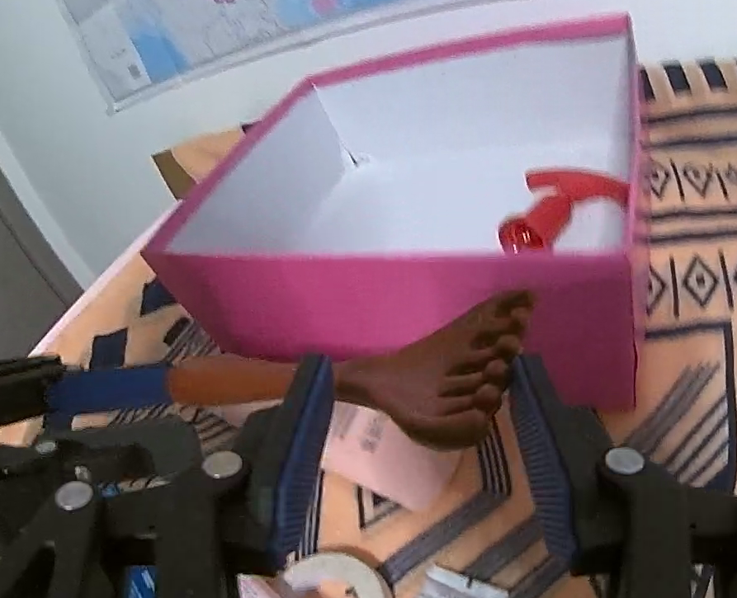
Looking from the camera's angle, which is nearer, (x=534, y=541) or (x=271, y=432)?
(x=271, y=432)

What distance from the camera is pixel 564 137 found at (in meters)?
0.372

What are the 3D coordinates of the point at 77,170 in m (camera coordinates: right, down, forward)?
(-0.667, -0.268, 0.988)

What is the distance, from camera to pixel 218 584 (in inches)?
2.24

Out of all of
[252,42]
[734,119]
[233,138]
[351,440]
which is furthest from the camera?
[233,138]

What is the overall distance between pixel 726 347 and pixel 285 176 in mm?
355

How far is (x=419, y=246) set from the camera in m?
0.365

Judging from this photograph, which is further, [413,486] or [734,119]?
[734,119]

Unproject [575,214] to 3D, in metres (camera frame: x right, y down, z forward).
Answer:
(0.136, -0.055, 0.312)

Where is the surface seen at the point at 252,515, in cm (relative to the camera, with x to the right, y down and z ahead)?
(-1.9, 3.5, 7.5)

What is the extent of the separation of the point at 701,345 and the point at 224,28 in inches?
21.98

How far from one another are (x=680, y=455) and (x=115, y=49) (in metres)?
0.811

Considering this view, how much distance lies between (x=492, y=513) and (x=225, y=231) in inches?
10.69

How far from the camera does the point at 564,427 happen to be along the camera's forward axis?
3.43 inches

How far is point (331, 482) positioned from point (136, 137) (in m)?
0.721

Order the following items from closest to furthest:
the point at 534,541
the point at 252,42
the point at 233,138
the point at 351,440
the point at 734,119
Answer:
the point at 534,541, the point at 351,440, the point at 734,119, the point at 252,42, the point at 233,138

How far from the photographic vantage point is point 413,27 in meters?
0.408

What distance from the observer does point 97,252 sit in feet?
4.144

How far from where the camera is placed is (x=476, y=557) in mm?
198

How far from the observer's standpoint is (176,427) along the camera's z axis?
148mm

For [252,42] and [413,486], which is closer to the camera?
[413,486]

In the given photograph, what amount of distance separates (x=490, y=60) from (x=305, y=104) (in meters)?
0.174

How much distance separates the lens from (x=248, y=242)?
39.4 centimetres
